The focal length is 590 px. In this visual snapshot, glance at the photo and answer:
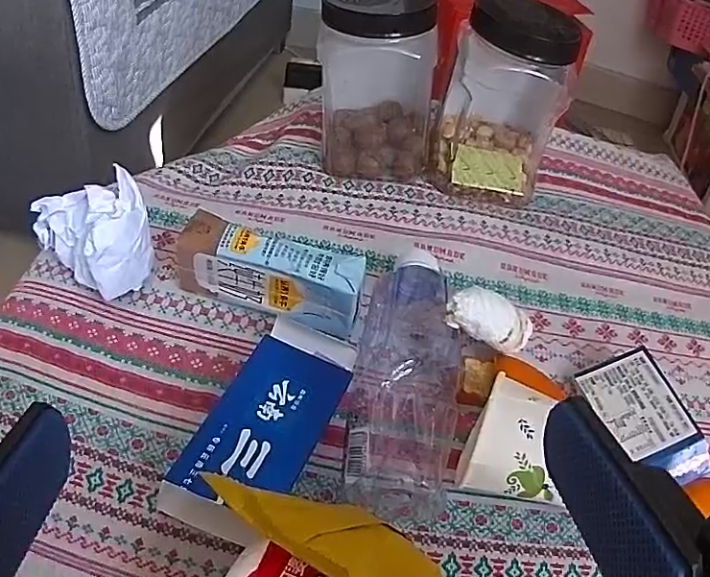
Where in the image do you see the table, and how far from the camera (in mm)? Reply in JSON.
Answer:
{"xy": [607, 224], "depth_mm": 504}

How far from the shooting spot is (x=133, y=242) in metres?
0.349

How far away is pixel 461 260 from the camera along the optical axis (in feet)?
1.460

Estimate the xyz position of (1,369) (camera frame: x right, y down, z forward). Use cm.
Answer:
(-21.6, 5.4, 31.6)

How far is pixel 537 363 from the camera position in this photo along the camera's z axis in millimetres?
386

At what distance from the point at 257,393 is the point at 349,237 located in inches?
7.07

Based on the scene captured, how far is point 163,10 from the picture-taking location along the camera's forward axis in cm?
60.8

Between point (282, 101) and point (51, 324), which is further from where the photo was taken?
point (282, 101)

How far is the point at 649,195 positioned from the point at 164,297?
18.68 inches

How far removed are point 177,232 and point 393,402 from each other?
216 mm

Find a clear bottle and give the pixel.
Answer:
[405,377]

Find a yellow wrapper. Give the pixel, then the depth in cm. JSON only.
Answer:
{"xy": [329, 536], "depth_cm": 21.0}

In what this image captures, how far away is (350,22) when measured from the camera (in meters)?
0.400

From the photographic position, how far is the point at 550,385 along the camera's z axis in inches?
13.69

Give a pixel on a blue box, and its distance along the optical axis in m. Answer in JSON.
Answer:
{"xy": [262, 426], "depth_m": 0.281}

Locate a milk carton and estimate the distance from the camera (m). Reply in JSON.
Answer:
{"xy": [280, 271], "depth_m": 0.345}

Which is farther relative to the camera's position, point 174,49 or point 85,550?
point 174,49

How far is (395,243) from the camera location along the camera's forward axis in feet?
1.460

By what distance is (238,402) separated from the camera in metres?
0.289

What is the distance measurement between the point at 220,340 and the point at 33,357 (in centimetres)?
12.0

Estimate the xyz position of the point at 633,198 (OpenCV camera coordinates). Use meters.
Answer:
(0.280, -0.085, 0.539)
